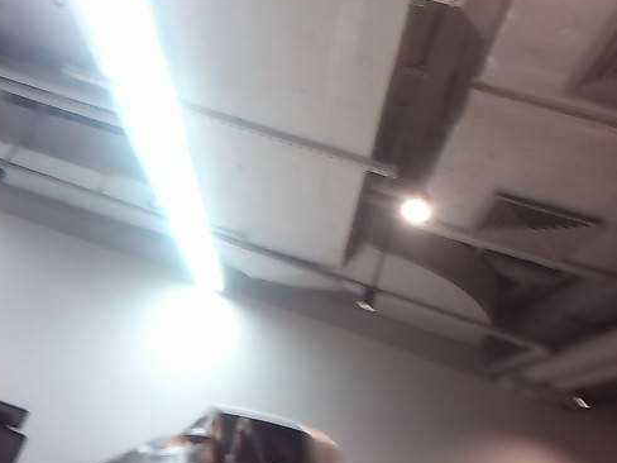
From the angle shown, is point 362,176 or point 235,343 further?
point 235,343

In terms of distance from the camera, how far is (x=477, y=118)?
2.613 metres

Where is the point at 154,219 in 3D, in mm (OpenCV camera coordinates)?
(-1227, -96, 4533)

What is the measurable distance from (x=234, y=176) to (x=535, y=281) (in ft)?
7.288

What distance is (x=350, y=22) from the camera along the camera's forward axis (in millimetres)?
1992

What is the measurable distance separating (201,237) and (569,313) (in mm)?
2485

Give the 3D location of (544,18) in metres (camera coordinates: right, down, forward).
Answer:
(0.843, -0.765, 2.080)

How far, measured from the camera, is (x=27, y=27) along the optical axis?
3.835 m

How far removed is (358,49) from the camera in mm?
2115

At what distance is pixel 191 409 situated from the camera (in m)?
4.524

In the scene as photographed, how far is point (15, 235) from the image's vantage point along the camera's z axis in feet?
16.704

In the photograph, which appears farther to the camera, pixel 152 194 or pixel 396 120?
pixel 152 194

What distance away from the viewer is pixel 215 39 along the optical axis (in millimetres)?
2291

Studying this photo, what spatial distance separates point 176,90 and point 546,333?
114.31 inches

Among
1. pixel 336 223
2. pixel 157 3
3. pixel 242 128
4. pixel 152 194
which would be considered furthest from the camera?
pixel 152 194

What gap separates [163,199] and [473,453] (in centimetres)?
305.1

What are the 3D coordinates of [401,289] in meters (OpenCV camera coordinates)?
(0.695, 0.430, 4.361)

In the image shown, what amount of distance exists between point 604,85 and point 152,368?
378.4 centimetres

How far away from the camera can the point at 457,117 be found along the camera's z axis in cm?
264.2

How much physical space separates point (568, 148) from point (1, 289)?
446.9 centimetres

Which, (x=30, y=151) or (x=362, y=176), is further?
(x=30, y=151)

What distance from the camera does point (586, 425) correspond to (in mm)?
4751

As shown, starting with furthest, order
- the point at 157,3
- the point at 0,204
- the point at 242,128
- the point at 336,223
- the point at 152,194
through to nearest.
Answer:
the point at 0,204, the point at 152,194, the point at 336,223, the point at 242,128, the point at 157,3
